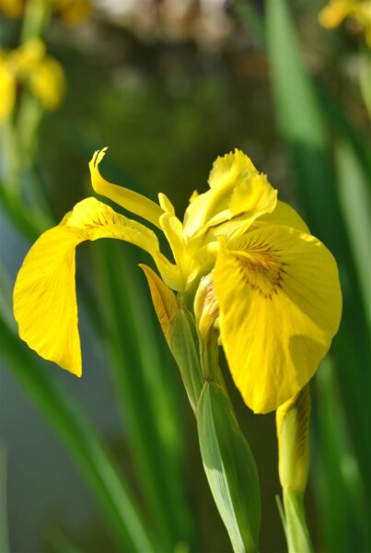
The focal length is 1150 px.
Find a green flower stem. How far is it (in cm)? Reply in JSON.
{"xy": [227, 454], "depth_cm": 30.6}
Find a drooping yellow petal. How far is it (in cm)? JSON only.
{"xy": [276, 311], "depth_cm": 28.8}
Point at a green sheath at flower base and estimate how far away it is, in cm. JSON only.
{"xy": [177, 335], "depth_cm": 30.6}
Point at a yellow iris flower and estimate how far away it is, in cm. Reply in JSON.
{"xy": [215, 244], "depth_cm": 30.4}
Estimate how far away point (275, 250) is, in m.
0.301
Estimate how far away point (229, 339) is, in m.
0.277
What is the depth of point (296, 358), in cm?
28.3
